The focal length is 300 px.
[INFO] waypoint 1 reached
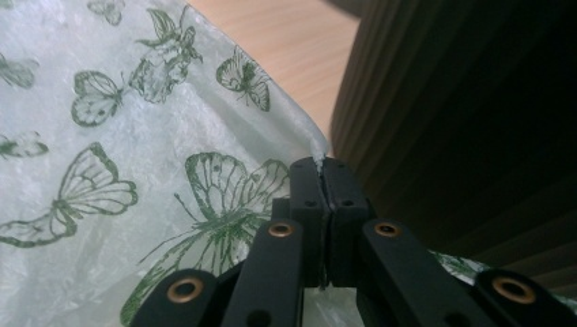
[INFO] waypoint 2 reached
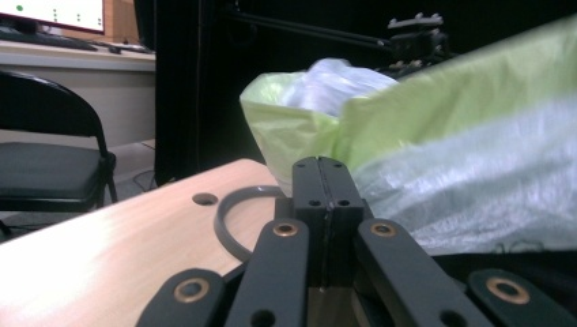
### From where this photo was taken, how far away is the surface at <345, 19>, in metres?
roughly 1.24 meters

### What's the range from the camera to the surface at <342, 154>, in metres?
roughly 0.15 meters

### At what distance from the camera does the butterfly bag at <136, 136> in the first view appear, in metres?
roughly 0.17 meters

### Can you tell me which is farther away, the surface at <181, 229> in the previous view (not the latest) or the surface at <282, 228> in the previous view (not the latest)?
the surface at <181, 229> in the previous view (not the latest)

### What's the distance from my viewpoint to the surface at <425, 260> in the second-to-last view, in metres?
roughly 0.06 meters

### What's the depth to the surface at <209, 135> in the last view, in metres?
roughly 1.72 meters

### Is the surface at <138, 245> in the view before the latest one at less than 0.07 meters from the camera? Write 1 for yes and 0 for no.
0

